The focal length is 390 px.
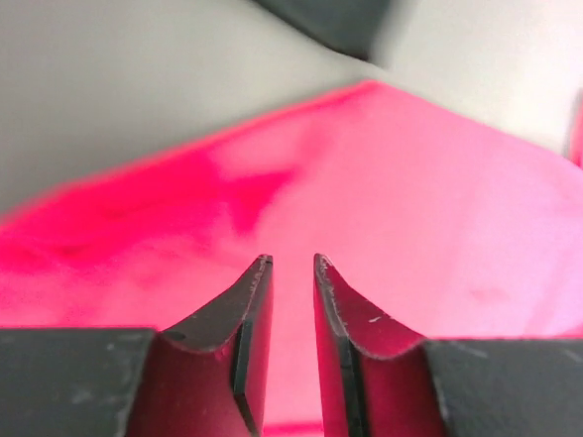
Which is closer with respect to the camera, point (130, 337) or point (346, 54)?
point (130, 337)

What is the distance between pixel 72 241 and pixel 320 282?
11.7 centimetres

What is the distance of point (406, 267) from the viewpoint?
26.1 cm

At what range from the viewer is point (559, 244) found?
1.109ft

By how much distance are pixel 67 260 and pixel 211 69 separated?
0.107 metres

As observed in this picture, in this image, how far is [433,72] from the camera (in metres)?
0.240

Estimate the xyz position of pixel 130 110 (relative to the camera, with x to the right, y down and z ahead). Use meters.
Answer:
(-0.071, -0.048, 0.169)

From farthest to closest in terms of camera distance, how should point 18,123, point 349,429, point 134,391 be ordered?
point 18,123
point 349,429
point 134,391

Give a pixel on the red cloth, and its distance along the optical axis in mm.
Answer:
(394,195), 244 mm

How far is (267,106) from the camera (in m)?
0.196

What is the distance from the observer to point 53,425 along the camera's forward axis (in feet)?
0.098

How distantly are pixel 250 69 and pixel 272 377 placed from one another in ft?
0.564

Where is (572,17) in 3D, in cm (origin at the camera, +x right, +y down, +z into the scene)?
(21.2, -15.2, 28.9)

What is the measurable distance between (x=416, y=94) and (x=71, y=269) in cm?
21.1

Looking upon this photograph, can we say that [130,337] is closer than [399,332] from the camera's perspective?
Yes

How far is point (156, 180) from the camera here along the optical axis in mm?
179

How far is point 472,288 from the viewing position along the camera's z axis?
296 mm

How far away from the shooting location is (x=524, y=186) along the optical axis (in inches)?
11.89
